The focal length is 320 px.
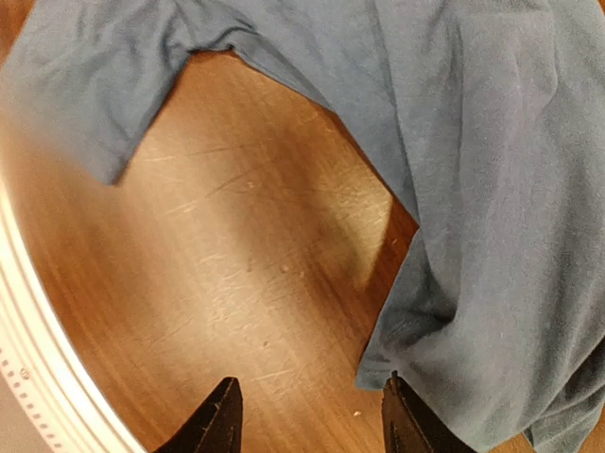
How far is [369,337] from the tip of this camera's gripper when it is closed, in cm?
6.4

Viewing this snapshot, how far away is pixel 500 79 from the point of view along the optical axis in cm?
11.3

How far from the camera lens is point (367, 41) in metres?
0.13

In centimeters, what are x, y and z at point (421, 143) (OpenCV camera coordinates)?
(4.9, -3.4, 12.8)

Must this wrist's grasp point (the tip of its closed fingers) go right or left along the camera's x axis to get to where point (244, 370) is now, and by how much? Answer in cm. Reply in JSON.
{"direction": "left", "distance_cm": 3.5}

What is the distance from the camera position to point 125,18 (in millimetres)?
141

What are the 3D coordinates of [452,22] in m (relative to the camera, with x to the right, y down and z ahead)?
(0.066, -0.092, 0.115)

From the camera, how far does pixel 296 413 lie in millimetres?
157

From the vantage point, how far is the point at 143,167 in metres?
0.15

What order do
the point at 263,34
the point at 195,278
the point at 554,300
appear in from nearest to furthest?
the point at 554,300 < the point at 263,34 < the point at 195,278

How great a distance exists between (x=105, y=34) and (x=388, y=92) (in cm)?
16.9

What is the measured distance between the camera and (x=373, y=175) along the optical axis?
0.469ft

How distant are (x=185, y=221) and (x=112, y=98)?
8.4 cm

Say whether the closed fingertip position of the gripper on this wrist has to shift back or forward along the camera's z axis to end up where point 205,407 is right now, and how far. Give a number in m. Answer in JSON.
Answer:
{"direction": "back", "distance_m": 0.020}

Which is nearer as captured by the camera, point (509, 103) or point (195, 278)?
point (509, 103)

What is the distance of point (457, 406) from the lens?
0.406 ft

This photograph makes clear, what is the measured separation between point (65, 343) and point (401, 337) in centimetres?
21.4

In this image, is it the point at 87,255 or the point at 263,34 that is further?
the point at 87,255

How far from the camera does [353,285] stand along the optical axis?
0.485 feet

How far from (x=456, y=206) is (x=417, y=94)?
51 millimetres

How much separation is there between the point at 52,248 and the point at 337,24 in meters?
0.21

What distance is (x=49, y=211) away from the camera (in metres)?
0.16

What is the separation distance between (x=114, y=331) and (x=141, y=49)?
0.536 ft

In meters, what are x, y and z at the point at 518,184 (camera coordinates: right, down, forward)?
(0.091, -0.017, 0.117)

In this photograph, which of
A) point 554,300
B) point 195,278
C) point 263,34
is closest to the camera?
point 554,300

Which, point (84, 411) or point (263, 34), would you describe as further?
point (84, 411)

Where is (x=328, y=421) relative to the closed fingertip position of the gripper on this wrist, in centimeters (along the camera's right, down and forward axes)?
(1.0, 5.5, 6.4)
